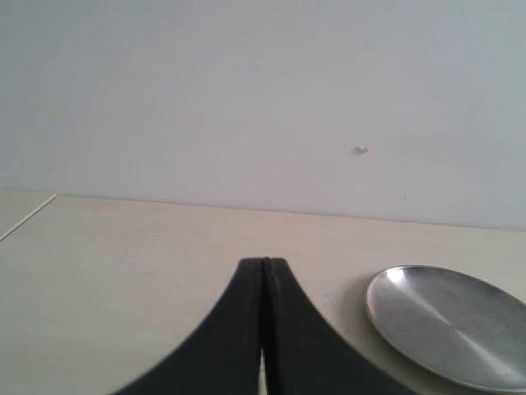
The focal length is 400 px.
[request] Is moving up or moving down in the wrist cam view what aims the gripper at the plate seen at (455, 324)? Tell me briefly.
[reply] Down from the camera's view.
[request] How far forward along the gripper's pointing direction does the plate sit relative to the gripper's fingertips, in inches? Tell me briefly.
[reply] That'd be 10.9 in.
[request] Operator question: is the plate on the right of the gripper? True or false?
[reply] True
